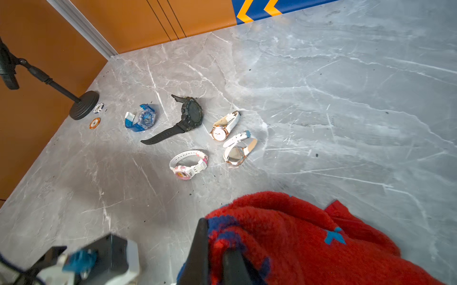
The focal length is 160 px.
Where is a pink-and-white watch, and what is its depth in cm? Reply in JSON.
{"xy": [184, 172], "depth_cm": 27.1}
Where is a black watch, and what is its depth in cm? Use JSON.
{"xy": [191, 109], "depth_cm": 31.5}
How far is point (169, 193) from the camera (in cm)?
29.4
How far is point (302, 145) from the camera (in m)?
0.25
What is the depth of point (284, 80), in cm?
32.2
